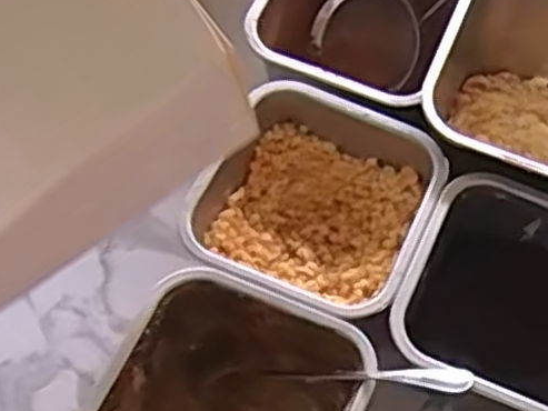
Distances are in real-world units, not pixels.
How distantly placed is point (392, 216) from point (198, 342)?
129 millimetres

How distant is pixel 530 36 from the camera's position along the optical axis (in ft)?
1.717

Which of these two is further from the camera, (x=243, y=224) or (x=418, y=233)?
(x=243, y=224)

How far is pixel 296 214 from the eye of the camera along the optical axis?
1.603ft

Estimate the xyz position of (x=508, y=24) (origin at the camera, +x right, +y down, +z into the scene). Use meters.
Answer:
(0.150, -0.116, 0.520)

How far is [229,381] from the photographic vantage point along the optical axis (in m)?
0.460

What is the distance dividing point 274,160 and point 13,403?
199mm

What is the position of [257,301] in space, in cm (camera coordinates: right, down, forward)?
(-0.8, 4.8, 41.7)

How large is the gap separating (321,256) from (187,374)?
0.098 m

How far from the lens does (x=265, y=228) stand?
479 millimetres

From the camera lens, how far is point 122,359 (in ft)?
1.323

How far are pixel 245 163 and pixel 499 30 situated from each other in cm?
18.9

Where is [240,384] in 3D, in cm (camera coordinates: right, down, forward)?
(-1.8, 9.9, 46.1)

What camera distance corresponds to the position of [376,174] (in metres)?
0.481

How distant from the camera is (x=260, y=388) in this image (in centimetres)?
46.1

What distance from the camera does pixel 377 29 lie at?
576 mm

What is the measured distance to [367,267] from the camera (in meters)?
0.458

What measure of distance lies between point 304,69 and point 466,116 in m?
0.129

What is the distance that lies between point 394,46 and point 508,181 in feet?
0.604

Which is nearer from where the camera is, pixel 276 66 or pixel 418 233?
pixel 418 233
